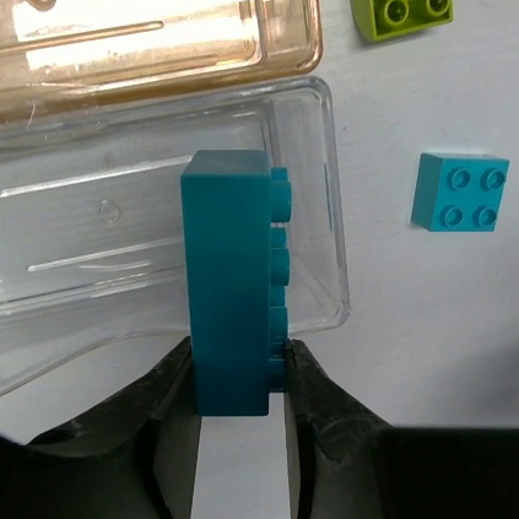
Operator: If the lime green lego at (x=384, y=17) and the teal lego at (x=234, y=195) swapped places, would the lime green lego at (x=384, y=17) look smaller to the camera afterward? Return JSON.
Robot: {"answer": "no"}
Operator: Does `assert z(the teal lego at (x=234, y=195)) >= z(the lime green lego at (x=384, y=17))` pass, with z the distance along the camera's optical axis? Return JSON.
Robot: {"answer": "no"}
Operator: To shift the view from the teal lego at (x=234, y=195) toward the lime green lego at (x=384, y=17), should the camera pan left or right? Return JSON.
Robot: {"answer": "right"}
Operator: If this image were mirrored top-to-bottom, would the lime green lego at (x=384, y=17) then be to the right or left of the teal lego at (x=234, y=195)? Return JSON.
Robot: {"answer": "right"}
